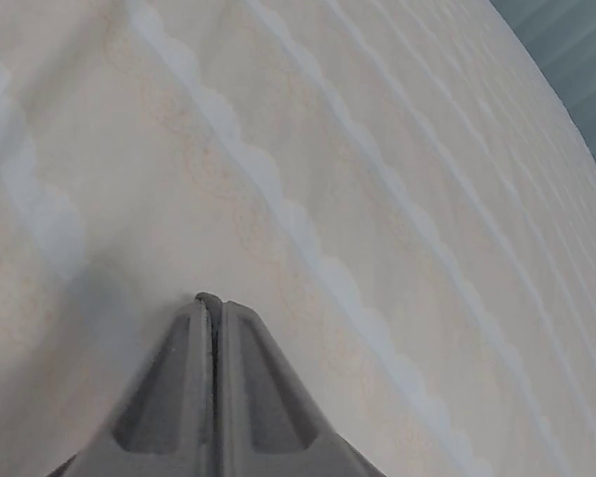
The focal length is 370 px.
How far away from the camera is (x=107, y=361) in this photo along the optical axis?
9.3 cm

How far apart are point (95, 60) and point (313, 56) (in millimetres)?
129

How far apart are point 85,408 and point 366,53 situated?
251mm

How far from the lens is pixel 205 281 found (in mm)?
119

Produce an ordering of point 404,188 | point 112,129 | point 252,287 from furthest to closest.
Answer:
point 404,188
point 252,287
point 112,129

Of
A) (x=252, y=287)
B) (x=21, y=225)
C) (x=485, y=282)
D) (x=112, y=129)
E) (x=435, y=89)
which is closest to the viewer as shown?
(x=21, y=225)

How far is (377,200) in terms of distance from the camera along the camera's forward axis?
0.626ft

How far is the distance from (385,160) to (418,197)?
1.25 inches

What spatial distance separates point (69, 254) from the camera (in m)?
0.09

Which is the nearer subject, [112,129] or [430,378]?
[112,129]

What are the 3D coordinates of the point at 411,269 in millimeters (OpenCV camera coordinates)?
(57, 17, 193)

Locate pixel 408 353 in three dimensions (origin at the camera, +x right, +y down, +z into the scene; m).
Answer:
(0.051, 0.054, 0.175)

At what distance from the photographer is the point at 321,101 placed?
0.608ft

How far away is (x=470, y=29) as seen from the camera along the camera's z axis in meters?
0.49

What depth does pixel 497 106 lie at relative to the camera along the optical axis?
403mm

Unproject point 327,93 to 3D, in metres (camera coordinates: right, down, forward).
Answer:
(0.018, -0.077, 0.191)

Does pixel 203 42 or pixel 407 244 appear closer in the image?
pixel 203 42

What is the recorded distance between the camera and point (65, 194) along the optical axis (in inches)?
3.69

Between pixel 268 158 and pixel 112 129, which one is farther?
pixel 268 158

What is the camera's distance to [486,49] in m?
0.51

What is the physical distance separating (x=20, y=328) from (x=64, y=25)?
0.350 feet

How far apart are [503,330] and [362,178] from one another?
15.0cm
